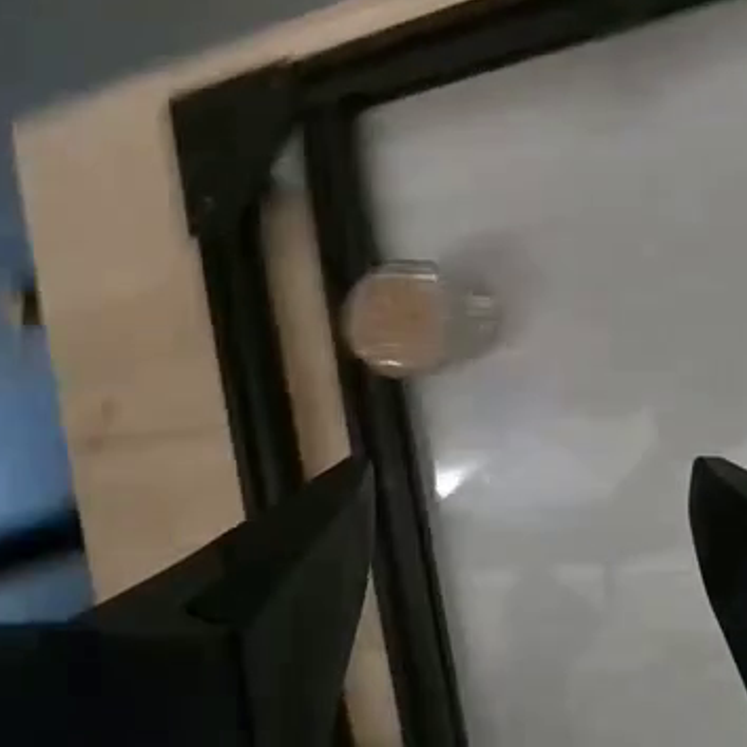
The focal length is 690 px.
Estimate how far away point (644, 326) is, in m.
0.251
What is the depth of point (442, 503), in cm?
28.2
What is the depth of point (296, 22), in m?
0.270
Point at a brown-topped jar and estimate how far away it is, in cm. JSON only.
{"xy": [410, 321], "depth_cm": 23.4}
